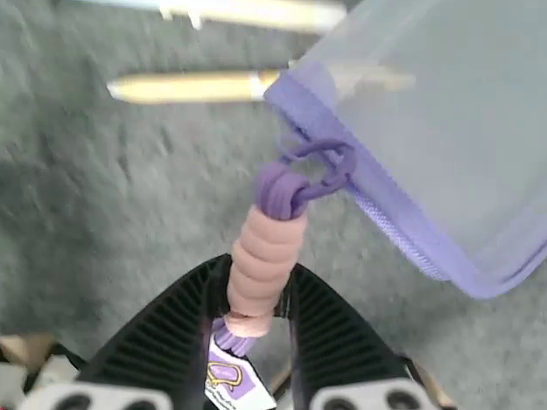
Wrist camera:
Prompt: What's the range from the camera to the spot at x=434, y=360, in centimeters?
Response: 27.5 cm or so.

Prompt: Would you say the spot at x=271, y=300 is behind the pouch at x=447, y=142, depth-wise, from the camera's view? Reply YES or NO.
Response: NO

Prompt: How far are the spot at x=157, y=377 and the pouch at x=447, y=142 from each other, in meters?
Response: My estimate is 0.180 m.

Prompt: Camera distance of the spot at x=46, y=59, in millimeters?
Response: Roughly 196 mm.

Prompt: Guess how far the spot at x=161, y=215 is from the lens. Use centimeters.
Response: Maybe 23.4 cm.

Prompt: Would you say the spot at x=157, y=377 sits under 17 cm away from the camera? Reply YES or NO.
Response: YES

